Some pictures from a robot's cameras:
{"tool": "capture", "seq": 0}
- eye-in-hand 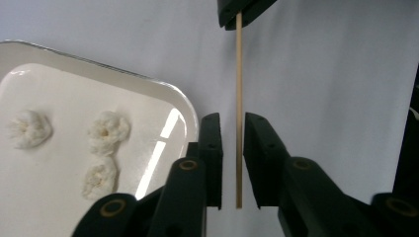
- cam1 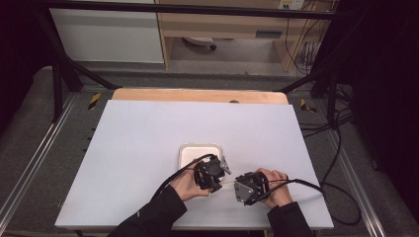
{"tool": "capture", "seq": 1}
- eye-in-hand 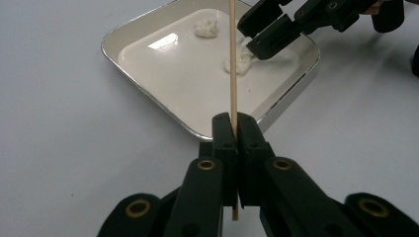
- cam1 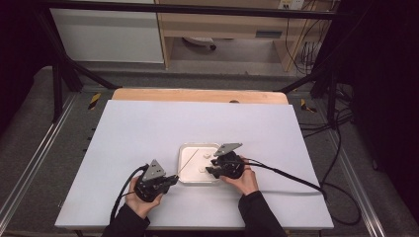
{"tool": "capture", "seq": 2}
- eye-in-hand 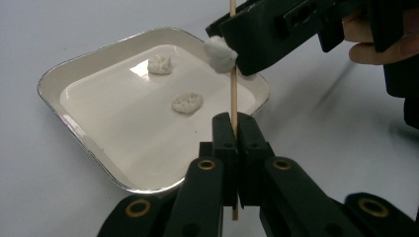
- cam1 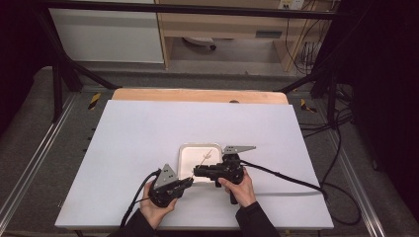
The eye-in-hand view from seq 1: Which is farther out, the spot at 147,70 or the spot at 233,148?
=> The spot at 147,70.
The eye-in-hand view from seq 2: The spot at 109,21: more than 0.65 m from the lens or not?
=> No.
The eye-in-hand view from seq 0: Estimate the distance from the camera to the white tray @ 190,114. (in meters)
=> 0.130 m.
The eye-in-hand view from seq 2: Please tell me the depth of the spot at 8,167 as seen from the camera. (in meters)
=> 0.140 m.
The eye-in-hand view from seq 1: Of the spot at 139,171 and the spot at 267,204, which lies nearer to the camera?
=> The spot at 267,204.
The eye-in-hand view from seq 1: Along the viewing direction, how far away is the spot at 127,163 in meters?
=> 0.141 m.
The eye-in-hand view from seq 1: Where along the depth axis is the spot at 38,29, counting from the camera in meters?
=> 0.212 m.
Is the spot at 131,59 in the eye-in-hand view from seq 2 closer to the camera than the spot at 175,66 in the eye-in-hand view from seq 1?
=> No.
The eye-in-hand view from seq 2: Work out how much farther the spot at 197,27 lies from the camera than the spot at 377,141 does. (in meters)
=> 0.101 m.
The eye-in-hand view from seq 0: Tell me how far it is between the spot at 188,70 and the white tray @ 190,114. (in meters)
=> 0.036 m.
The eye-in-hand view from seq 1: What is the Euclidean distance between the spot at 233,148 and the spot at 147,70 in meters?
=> 0.139 m.
